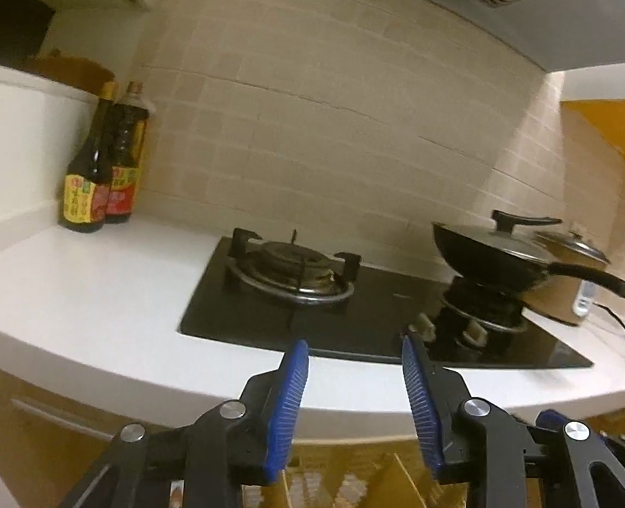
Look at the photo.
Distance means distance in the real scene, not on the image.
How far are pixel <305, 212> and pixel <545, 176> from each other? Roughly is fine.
about 80 centimeters
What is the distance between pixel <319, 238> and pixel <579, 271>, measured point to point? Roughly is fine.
about 61 centimeters
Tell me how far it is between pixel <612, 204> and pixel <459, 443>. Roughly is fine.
about 154 centimeters
